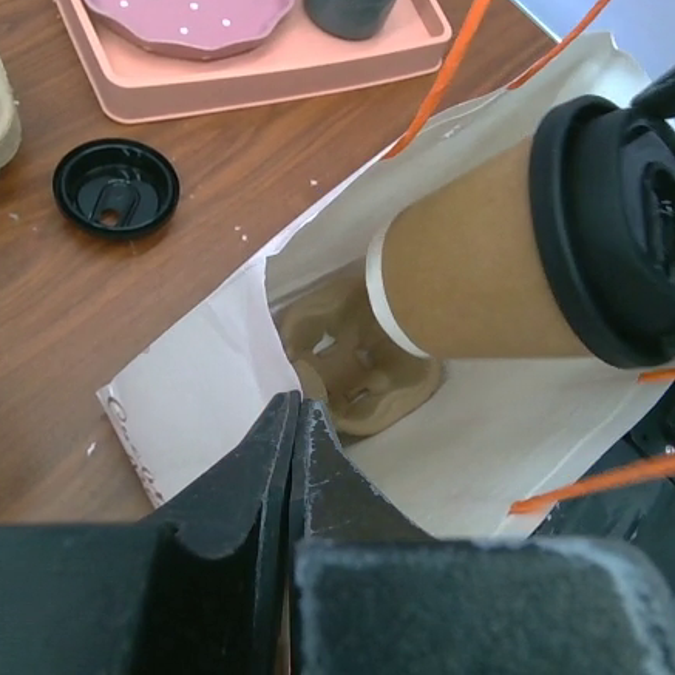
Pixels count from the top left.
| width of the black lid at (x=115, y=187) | 3.5 inches |
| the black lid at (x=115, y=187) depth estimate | 18.2 inches |
